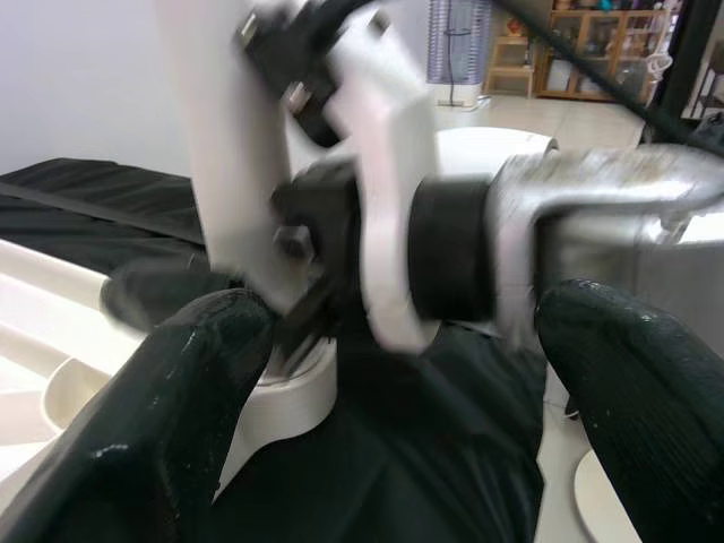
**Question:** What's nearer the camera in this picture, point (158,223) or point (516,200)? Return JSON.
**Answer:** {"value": "point (516,200)"}

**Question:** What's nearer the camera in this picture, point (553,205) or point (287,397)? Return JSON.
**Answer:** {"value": "point (553,205)"}

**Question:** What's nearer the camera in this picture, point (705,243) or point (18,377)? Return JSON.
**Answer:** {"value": "point (705,243)"}

